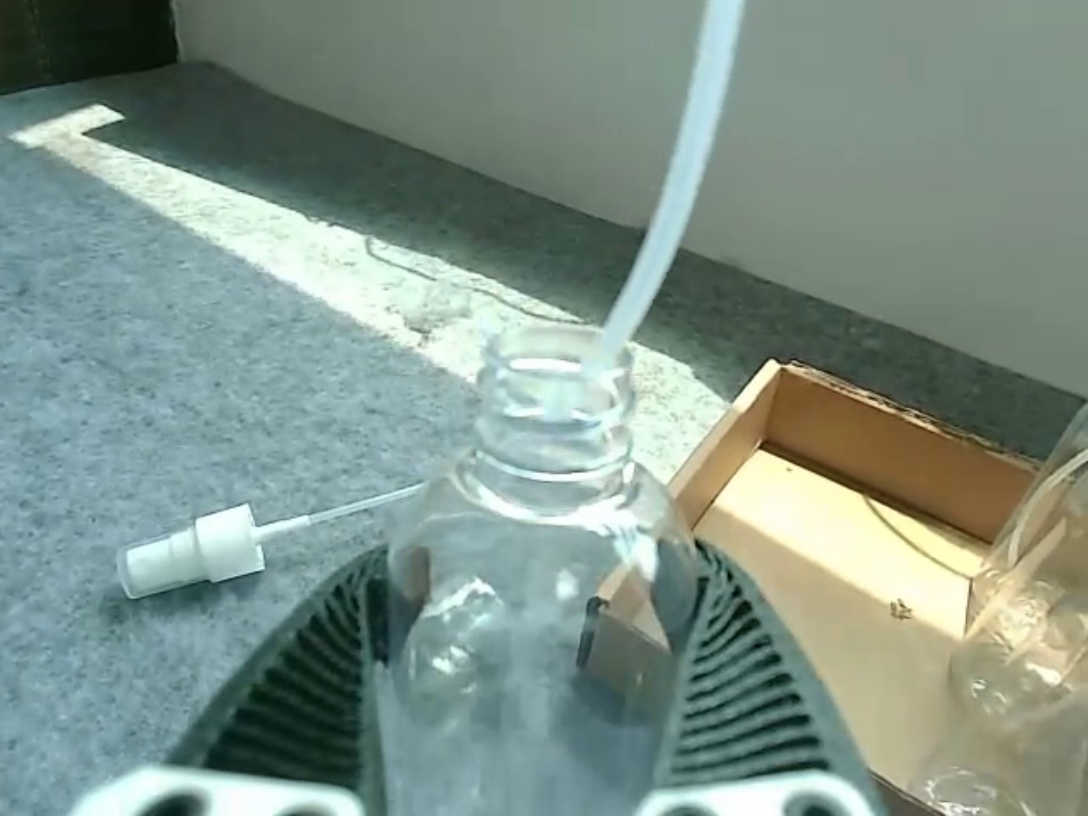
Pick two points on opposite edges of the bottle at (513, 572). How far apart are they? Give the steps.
Physical size ≈ 4.4 cm
Opposite edges: (390, 564), (697, 585)
Apparent size = √((697 - 390)² + (585 - 564)²) = 308 px
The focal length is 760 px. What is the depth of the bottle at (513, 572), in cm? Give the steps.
Depth = focal length · physical size / apparent size = 760 · 4.4 / 308 = 10.9 cm
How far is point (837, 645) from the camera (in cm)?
25.7
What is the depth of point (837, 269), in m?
0.43
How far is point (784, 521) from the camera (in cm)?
29.9
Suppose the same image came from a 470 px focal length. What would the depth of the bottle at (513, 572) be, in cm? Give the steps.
Depth = focal length · physical size / apparent size = 470 · 4.4 / 308 = 6.7 cm
